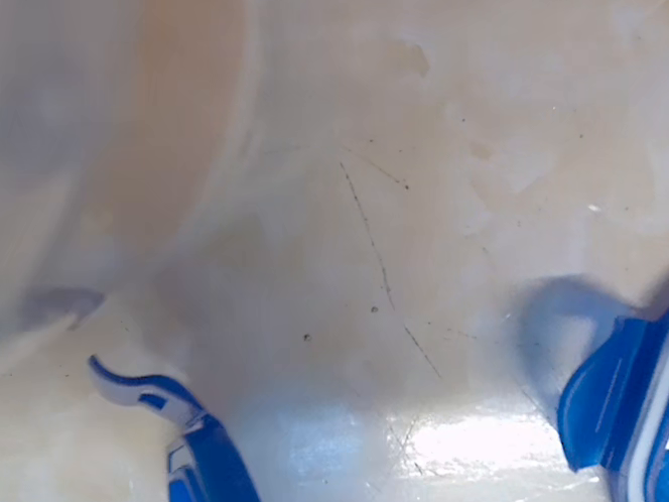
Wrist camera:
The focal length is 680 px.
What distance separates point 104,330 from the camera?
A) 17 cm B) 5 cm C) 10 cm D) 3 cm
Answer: A
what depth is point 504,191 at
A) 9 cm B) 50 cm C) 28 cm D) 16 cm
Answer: D
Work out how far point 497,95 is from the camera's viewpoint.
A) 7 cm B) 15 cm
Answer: B
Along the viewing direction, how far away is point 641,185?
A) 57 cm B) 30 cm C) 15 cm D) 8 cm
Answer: C
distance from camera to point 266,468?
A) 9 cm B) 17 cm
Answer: B
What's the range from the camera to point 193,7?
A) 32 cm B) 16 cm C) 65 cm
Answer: B
